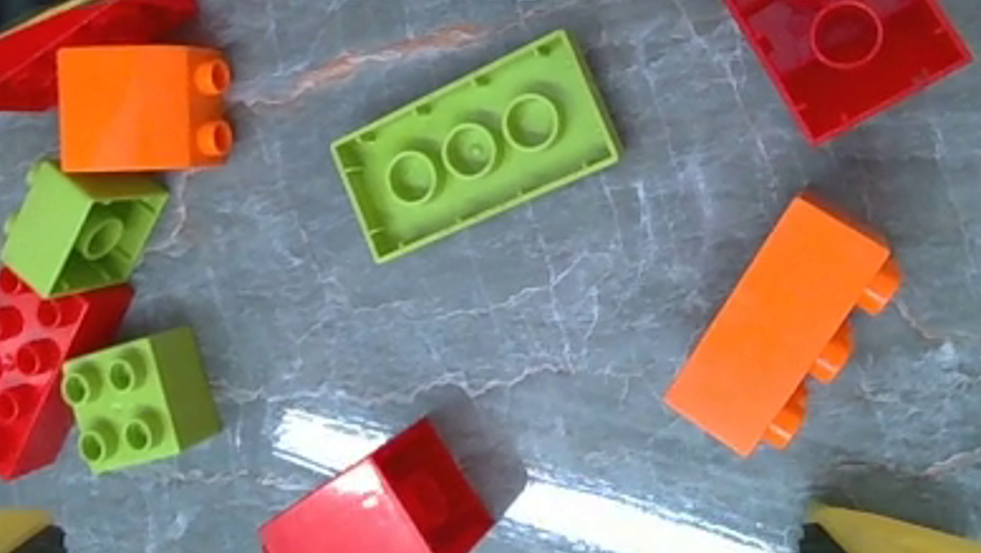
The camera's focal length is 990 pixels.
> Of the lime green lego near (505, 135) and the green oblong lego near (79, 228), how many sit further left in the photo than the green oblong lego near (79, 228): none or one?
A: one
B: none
B: none
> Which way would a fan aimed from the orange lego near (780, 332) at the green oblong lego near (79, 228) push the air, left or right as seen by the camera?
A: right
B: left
B: left
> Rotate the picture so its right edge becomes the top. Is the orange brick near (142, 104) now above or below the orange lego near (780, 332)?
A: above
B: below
B: below
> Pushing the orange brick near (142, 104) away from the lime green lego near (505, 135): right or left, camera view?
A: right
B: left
B: left
